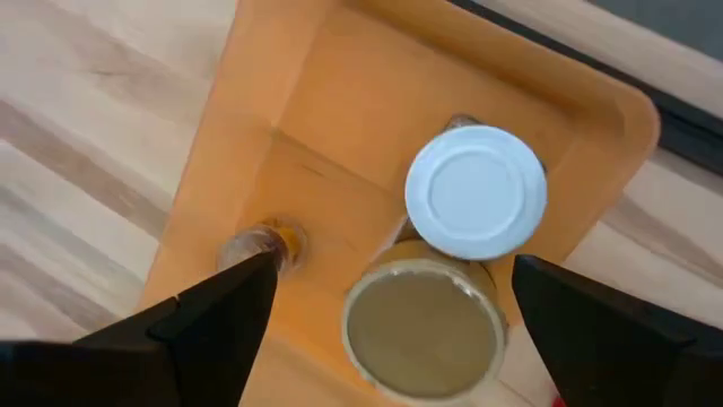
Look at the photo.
**Question:** What's the range from the camera to the surface at (353, 147)? Tell me briefly.
**Answer:** Roughly 24.2 centimetres from the viewpoint.

**Question:** From the camera's viewpoint, is the tan-lidded jar at pixel (425, 326) closer in than the surface at (461, 102)?
**Answer:** Yes

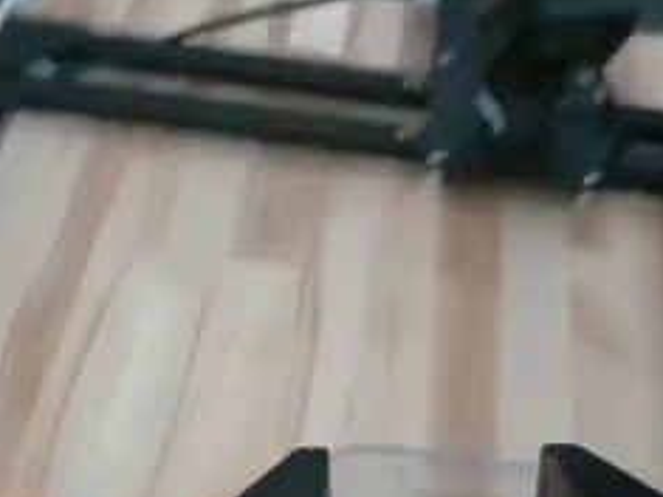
**Question:** What's the range from the camera to the surface at (283, 297)? Tell me briefly.
**Answer:** Roughly 58.0 centimetres from the viewpoint.

**Question:** From the camera's viewpoint, is the surface at (653, 320) closer in than the cutlery tray at pixel (430, 489)?
**Answer:** No

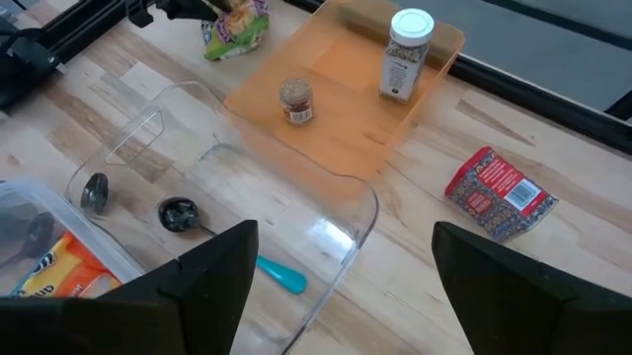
**Question:** What's the range from the camera to the surface at (254, 60)? Tell me briefly.
**Answer:** Roughly 48.6 centimetres from the viewpoint.

**Question:** From the camera's viewpoint, is the surface at (137, 121) closer in than the surface at (583, 106)?
**Answer:** No

